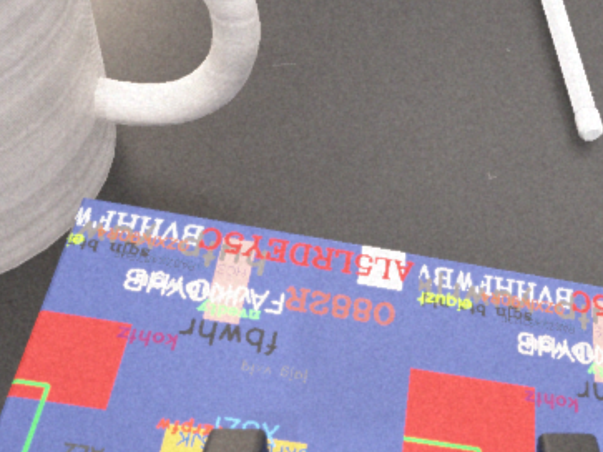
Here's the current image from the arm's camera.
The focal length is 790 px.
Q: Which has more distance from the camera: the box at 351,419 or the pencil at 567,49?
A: pencil
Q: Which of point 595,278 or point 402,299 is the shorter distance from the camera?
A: point 402,299
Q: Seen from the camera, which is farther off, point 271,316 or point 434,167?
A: point 434,167
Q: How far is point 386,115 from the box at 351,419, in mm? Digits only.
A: 116
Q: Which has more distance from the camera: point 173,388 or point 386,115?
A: point 386,115
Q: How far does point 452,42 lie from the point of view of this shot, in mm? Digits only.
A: 248
